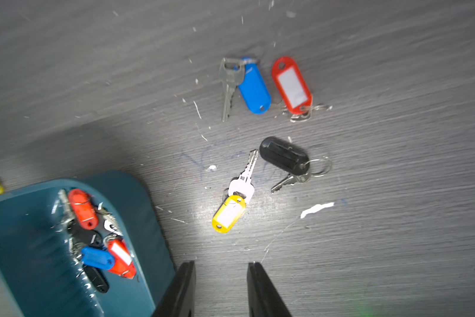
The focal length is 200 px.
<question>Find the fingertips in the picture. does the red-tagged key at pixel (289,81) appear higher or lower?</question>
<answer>higher</answer>
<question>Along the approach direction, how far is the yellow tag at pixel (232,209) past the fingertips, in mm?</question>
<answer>106 mm</answer>
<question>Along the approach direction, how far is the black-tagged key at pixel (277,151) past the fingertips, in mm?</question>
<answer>112 mm</answer>
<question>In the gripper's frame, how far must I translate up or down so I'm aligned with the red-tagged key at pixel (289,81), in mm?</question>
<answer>up: 66 mm</answer>
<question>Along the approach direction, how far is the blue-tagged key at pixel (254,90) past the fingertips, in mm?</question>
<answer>124 mm</answer>
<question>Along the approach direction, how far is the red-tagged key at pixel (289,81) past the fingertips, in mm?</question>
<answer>121 mm</answer>
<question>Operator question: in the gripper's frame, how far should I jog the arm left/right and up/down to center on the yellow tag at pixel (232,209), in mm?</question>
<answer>right: 5 mm; down: 54 mm</answer>
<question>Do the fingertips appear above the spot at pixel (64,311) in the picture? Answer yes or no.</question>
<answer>yes</answer>
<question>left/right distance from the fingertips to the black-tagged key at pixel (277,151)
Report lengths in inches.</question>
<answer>right: 1.9 in</answer>
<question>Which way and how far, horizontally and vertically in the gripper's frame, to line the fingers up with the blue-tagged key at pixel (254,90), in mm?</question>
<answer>right: 23 mm; up: 58 mm</answer>
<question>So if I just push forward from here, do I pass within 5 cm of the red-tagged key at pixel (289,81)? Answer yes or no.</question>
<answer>no</answer>
